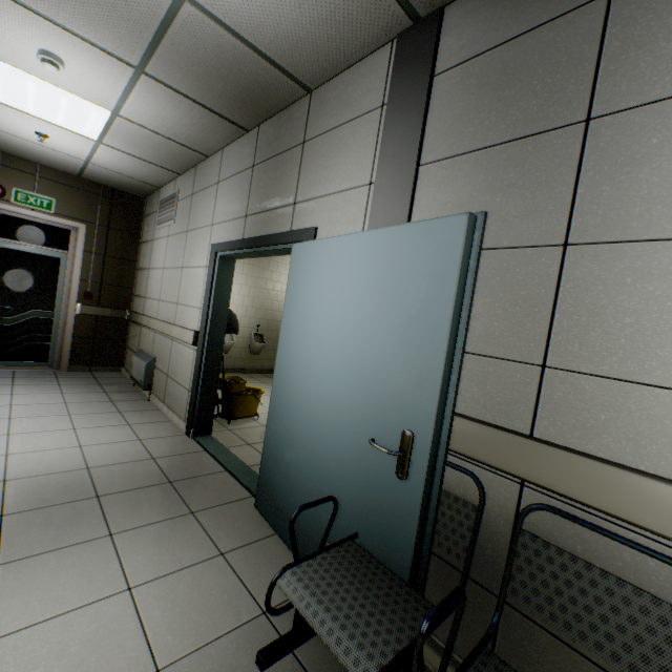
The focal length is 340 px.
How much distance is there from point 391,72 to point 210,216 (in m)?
2.62

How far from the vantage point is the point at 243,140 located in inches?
138

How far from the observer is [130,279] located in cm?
630

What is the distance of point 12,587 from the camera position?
164 cm

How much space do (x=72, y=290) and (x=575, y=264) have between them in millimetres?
7014

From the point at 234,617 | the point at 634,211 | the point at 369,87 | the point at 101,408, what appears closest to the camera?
the point at 634,211

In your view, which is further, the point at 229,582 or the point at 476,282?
the point at 229,582

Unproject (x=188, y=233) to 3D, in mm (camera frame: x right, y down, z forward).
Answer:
(-1953, -1356, 4449)

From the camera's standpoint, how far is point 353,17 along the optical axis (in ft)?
6.42

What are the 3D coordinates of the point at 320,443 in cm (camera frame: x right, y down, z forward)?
(-9, 65, 202)

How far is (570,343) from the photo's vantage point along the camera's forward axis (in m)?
1.29

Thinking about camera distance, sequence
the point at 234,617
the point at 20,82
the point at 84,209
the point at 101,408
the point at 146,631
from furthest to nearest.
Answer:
the point at 84,209, the point at 101,408, the point at 20,82, the point at 234,617, the point at 146,631

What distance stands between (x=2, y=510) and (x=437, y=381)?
9.29 feet

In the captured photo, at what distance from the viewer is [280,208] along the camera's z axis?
2.86m

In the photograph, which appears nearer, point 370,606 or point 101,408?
point 370,606

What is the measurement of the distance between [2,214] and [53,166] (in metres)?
1.06

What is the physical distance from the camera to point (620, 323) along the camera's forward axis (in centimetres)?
119

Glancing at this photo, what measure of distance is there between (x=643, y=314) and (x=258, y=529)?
246 cm

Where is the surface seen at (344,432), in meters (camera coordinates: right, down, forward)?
(0.05, 0.53, 1.86)

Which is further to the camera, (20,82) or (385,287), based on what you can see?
(20,82)

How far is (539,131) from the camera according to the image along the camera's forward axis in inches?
56.4

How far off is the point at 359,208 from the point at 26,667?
2665 mm

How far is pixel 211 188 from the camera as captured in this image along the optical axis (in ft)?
13.1
